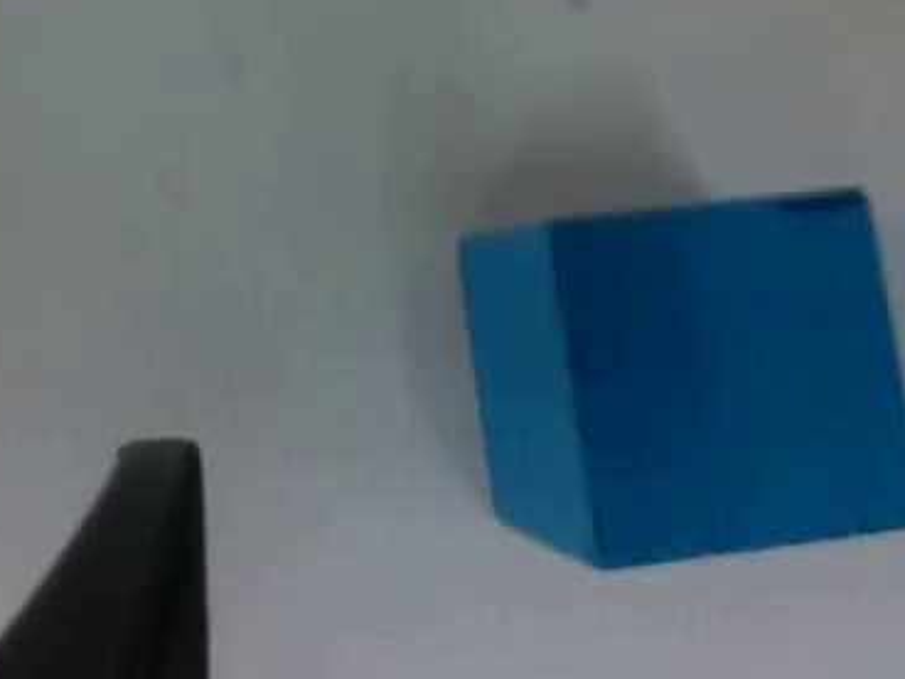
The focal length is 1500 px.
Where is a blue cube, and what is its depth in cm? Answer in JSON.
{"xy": [694, 375], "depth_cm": 20.6}
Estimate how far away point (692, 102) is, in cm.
26.7
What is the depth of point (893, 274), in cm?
26.7
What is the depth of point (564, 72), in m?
0.265
